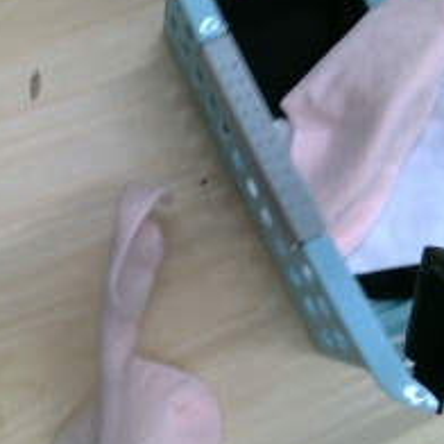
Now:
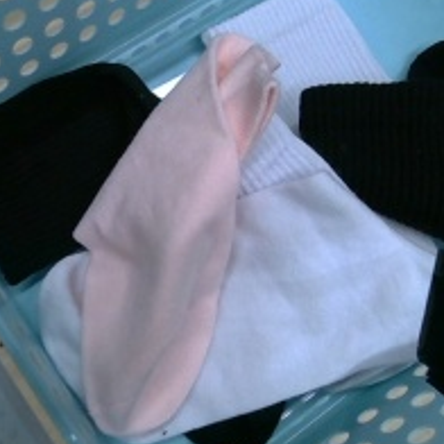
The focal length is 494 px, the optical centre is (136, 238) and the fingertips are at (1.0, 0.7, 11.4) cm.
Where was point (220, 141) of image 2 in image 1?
[443, 28]
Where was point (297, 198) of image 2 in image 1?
out of view
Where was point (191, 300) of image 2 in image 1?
[383, 162]
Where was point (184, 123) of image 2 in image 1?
[409, 14]
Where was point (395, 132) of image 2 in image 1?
out of view
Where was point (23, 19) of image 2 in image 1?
out of view
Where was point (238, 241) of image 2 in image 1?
[428, 123]
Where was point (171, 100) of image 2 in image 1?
out of view
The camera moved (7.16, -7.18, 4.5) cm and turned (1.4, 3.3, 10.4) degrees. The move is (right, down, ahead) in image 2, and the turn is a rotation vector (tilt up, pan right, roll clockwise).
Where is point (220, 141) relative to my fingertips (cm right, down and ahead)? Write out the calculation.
In image 1: (443, 28)
Lens distortion: small
With the camera's turn undone = (443, 28) rotated by (-1.4, -3.3, -10.4) degrees = (362, 1)
Parallax in x = 362 - 220 = 142 px
Pixels from centre = 362 - 136 = 226 px
Depth = (focal length * move right - pixels from centre * move ahead) / parallax = (494 * 7.16 - 226 * 4.5) / 142 = (3537.04 - 1017) / 142 = 2520.04 / 142 = 17.7 cm
Right of the camera = (x - centre x) * depth / focal length = (220 - 136) * 17.7 / 494 = 3.0 cm
Down from the camera = (y - centre y) * depth / focal length = (141 - 238) * 17.7 / 494 = -3.5 cm
From the fingertips = (right, down, depth) - fingertips = (3.0, -3.5, 17.7) - (1.0, 0.7, 11.4) = (2.0, -4.2, 6.3) cm
Is that point where the fingertips would close? no
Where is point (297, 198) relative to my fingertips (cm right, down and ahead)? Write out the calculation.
In image 1: out of view, so can't triangulate
Depth ~ 18.4 cm
Right of the camera = (x - centre x) * depth / focal length = (297 - 136) * 18.4 / 494 = 6.0 cm
Down from the camera = (y - centre y) * depth / focal length = (198 - 238) * 18.4 / 494 = -1.5 cm
From the fingertips = (right, down, depth) - fingertips = (6.0, -1.5, 18.4) - (1.0, 0.7, 11.4) = (5.0, -2.2, 7.0) cm
Is that point where the fingertips would close? no
